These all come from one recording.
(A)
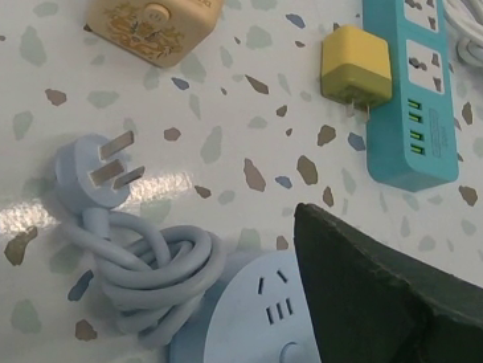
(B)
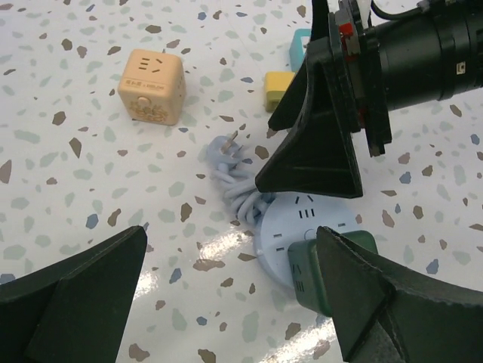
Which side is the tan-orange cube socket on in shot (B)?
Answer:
left
